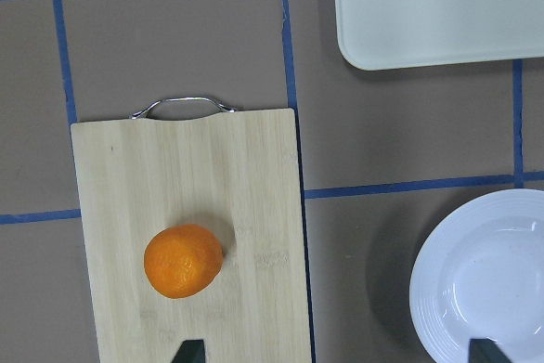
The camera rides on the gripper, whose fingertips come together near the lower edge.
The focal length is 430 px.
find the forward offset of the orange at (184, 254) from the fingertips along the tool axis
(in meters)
Still 0.251 meters.

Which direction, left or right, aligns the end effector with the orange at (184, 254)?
That's left.

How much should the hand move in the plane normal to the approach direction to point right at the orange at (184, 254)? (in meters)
Move 0.125 meters left and 0.028 meters down.

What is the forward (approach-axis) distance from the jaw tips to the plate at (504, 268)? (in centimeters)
Estimated 31.8 centimeters.

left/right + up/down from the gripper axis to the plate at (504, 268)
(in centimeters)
It's 21.4 centimeters right and 6.0 centimeters down in the gripper's frame.

